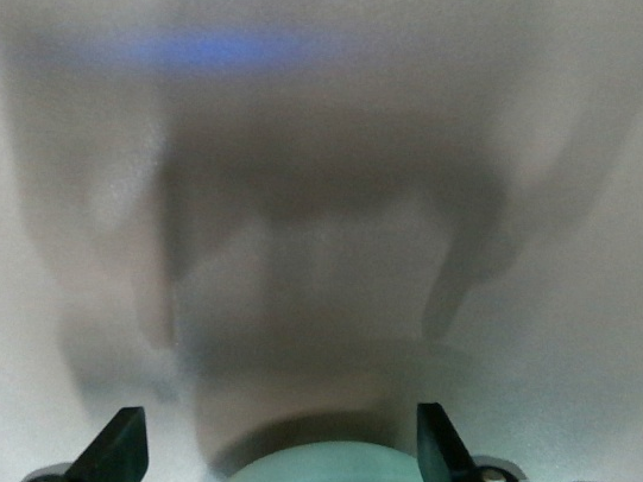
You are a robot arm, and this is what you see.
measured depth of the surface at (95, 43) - 9.6 cm
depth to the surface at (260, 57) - 10.1 cm
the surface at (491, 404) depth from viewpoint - 18.4 cm
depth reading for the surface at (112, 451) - 12.3 cm
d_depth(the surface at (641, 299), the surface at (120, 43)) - 6.0 cm
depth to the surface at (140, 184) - 11.6 cm
